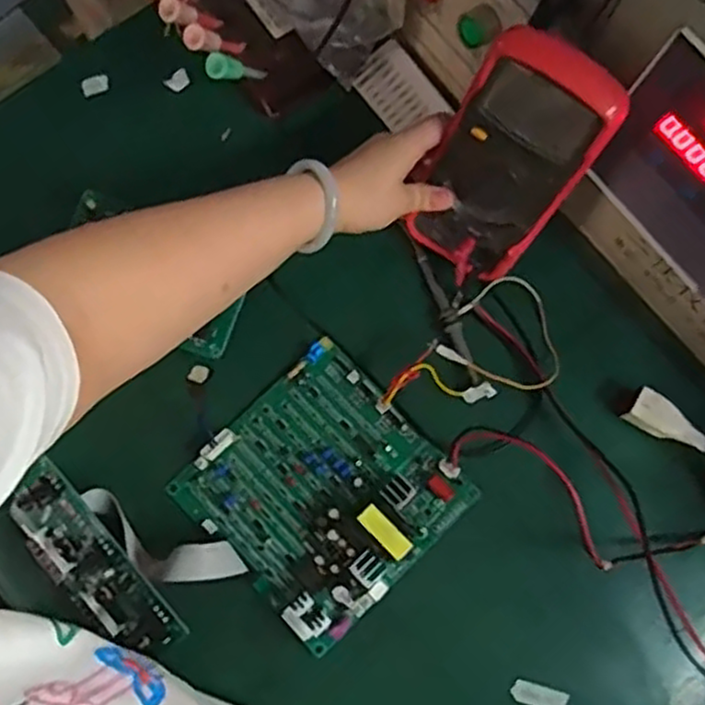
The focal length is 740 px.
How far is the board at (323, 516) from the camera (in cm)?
57.2
